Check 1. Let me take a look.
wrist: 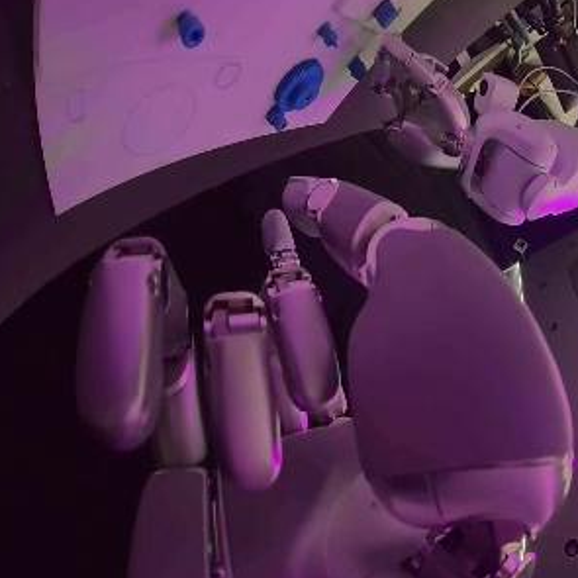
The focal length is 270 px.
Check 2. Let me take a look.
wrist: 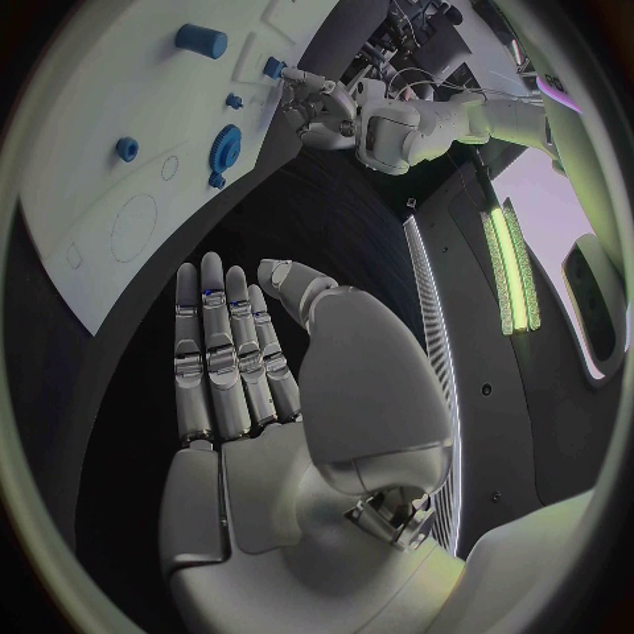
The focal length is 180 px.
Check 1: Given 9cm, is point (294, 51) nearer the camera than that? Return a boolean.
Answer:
false
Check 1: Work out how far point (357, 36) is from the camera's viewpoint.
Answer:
The photo places point (357, 36) at a depth of 23.5cm.
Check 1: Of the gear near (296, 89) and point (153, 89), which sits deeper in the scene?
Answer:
Given the gear near (296, 89) and point (153, 89), the farther one from the lens is the gear near (296, 89).
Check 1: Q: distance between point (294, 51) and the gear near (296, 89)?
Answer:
As the crow flies, point (294, 51) to the gear near (296, 89) is 3.9cm.
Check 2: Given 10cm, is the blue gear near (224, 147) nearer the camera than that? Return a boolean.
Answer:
false
